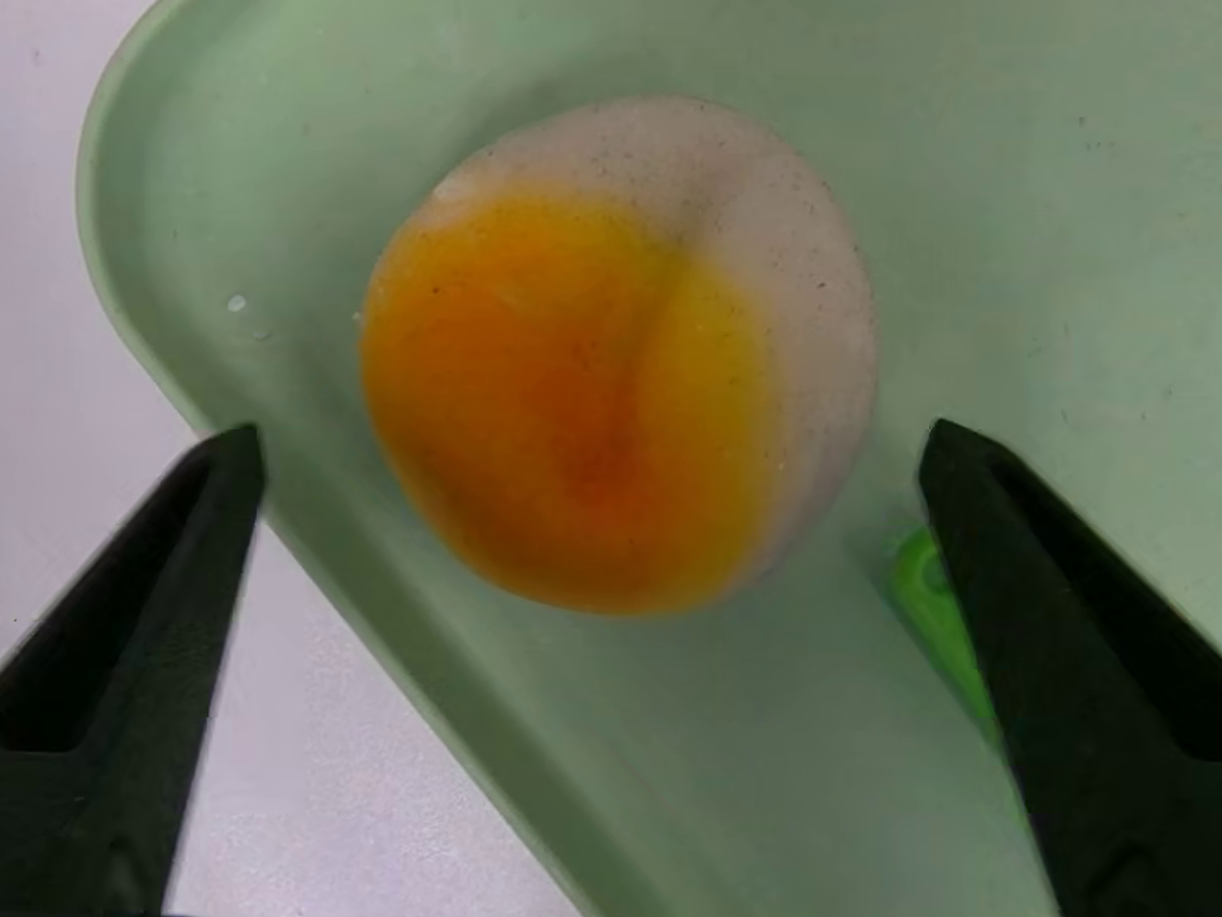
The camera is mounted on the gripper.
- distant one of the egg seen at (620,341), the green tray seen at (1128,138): green tray
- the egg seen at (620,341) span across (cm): 6
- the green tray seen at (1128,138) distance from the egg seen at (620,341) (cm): 8
